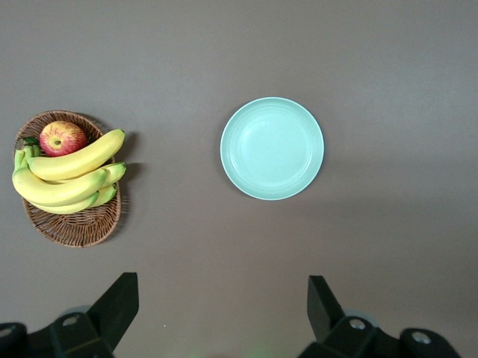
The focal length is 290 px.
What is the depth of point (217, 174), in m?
0.597
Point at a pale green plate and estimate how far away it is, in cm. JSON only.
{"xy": [272, 147], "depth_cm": 57.9}
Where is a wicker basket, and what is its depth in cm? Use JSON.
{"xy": [75, 224], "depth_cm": 61.8}
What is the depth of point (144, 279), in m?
0.647
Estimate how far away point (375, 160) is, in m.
0.580
